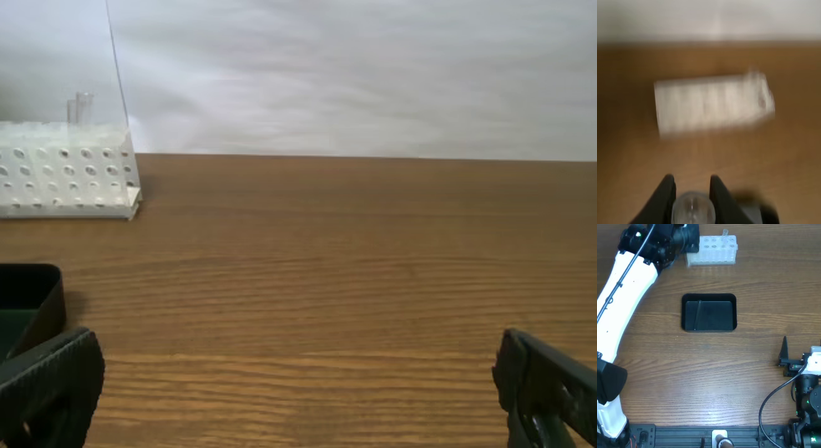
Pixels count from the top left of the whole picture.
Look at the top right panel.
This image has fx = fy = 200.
**Checking: how far is the rack located at (x=712, y=105) from the surface at (x=792, y=173)?
A: 44.3 centimetres
B: 21.4 centimetres
C: 10.4 centimetres**
B

**Let me check the distance from the surface at (x=650, y=89) to the surface at (x=698, y=73).
A: 10.4 centimetres
B: 18.9 centimetres
C: 5.7 centimetres
D: 34.4 centimetres**
A

**Estimate the real-world distance between the surface at (x=627, y=213) and the surface at (x=715, y=167).
A: 77.6 centimetres
B: 16.4 centimetres
C: 168.6 centimetres
D: 35.7 centimetres**
B

